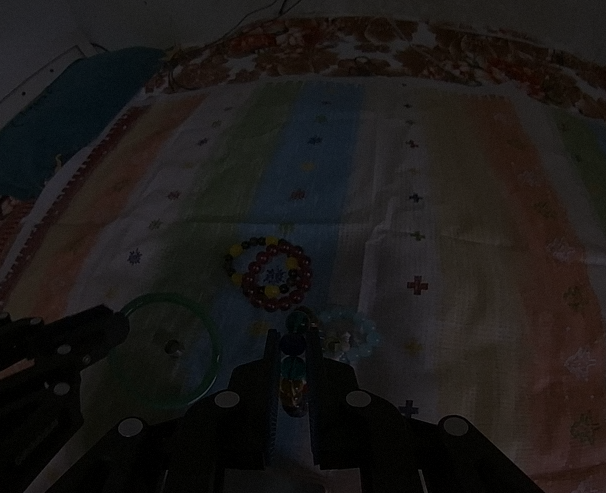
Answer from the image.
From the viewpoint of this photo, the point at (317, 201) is 367 millimeters away.
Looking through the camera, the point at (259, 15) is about 730 millimeters away.
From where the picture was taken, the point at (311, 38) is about 714 millimeters away.
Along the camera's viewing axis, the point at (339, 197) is 366 millimeters out.
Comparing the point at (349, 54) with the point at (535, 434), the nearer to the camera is the point at (535, 434).
